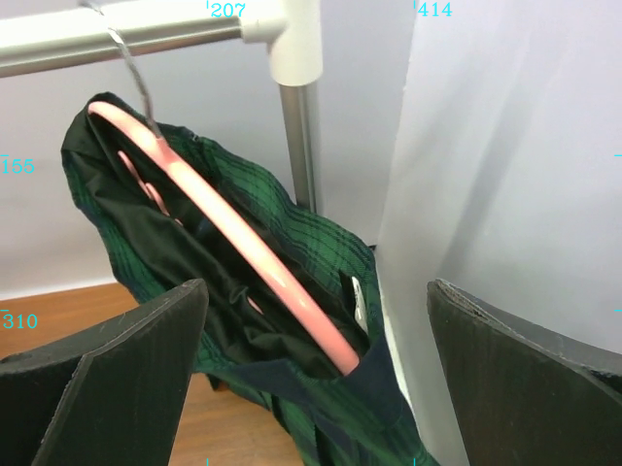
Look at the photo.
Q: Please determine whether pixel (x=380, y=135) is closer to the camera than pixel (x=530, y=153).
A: No
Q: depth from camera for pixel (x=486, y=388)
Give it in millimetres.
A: 98
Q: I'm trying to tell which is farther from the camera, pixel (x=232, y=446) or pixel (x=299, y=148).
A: pixel (x=232, y=446)
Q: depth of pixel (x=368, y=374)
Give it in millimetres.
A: 174
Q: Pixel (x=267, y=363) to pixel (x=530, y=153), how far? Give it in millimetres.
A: 202
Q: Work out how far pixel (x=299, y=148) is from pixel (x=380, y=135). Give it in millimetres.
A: 317
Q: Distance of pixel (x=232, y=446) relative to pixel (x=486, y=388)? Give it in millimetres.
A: 551
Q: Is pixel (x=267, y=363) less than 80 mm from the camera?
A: No
